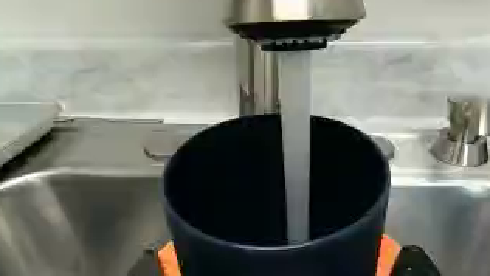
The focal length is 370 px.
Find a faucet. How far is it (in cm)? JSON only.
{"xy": [461, 143], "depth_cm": 35.5}
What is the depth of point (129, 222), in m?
0.389
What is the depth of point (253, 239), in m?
0.178
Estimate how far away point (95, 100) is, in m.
0.469
